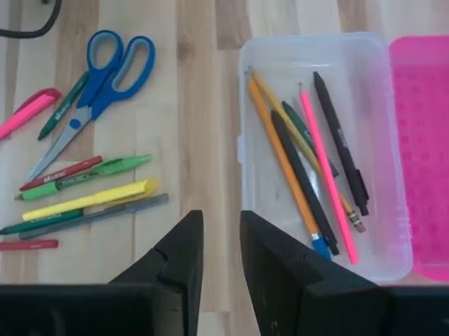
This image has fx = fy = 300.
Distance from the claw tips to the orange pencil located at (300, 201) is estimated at 0.192 m.
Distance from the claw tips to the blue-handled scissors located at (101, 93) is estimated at 0.250 m.
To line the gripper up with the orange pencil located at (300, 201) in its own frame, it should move 0.089 m right and 0.069 m down.
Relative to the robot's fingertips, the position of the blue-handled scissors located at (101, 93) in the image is higher.
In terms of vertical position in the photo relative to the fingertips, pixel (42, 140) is further up.
